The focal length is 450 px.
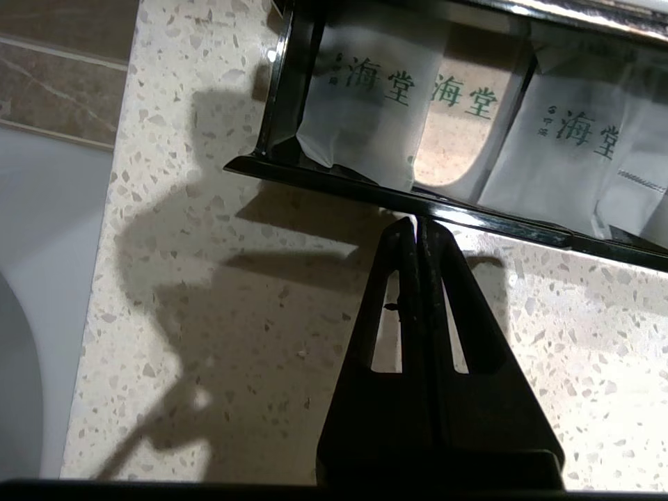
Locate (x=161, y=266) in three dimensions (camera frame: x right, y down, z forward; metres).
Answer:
(-0.061, 0.006, 0.168)

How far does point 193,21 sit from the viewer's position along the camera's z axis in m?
0.154

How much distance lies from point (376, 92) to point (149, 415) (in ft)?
0.470

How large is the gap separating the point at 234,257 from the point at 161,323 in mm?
37

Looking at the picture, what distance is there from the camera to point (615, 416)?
0.160m

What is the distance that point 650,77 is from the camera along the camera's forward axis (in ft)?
0.405

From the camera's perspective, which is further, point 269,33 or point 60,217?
point 60,217

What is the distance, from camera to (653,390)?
0.519ft

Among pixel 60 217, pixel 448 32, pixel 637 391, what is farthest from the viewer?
pixel 60 217

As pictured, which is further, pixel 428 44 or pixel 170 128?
pixel 170 128

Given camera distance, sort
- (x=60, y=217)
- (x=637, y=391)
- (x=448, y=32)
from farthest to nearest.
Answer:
1. (x=60, y=217)
2. (x=637, y=391)
3. (x=448, y=32)

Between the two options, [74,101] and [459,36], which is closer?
[459,36]

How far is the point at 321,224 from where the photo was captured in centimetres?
16.1

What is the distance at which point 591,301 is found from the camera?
6.15 inches

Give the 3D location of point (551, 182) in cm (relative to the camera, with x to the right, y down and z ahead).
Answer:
(6.9, -2.2, 13.8)

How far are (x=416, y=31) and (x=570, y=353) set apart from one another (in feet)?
0.406

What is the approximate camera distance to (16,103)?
431 mm

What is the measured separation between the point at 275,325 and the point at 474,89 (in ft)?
0.347

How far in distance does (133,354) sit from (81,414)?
0.107ft

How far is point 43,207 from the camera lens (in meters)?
0.419

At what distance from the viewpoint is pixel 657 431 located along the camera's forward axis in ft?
0.524

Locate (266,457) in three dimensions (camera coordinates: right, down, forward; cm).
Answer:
(-2.5, 7.9, 17.4)

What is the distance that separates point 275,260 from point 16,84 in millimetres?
401
